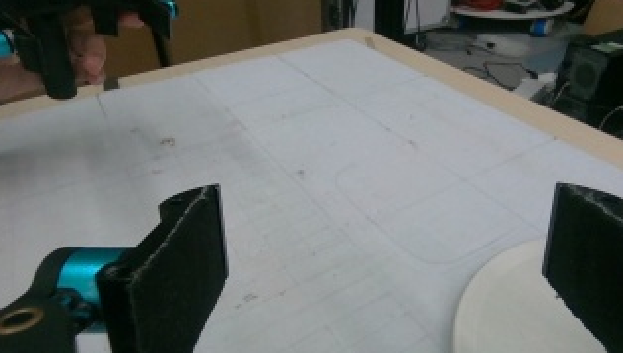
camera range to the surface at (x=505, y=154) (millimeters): 401
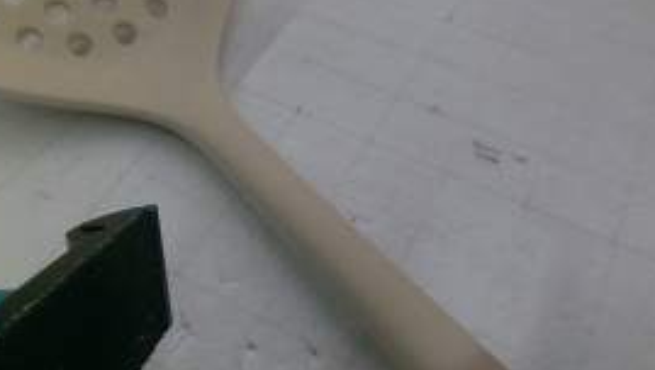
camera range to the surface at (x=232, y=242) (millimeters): 136
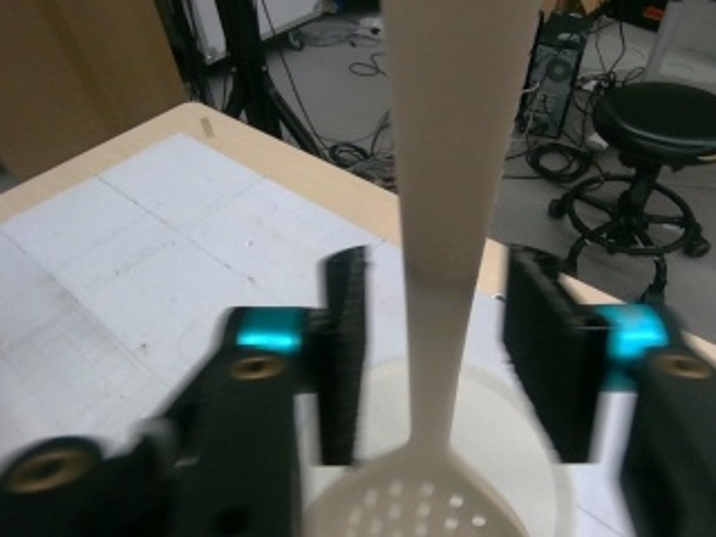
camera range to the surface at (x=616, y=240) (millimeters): 1277
